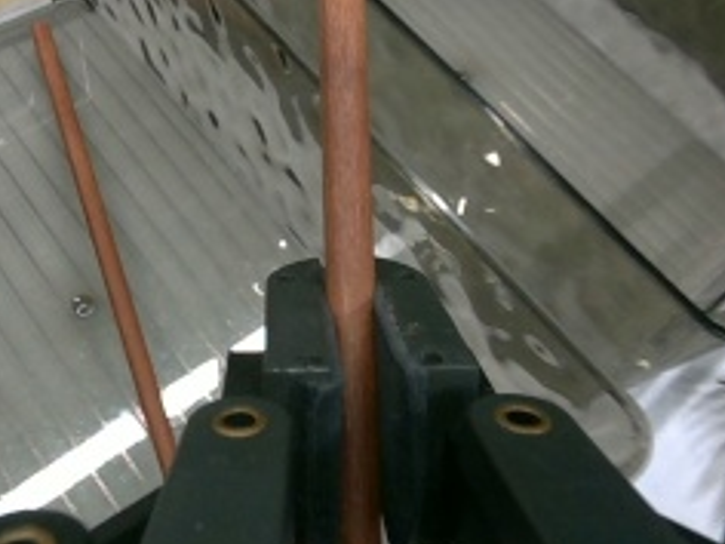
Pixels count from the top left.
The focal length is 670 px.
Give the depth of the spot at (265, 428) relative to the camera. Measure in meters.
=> roughly 0.070 m
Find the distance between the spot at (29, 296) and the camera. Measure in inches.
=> roughly 8.2 in
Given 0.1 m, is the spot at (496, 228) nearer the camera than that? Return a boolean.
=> false
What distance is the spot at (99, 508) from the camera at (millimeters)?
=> roughly 186 mm
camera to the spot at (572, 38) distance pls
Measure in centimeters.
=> roughly 32.5 cm
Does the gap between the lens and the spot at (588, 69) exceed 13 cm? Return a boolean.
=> true
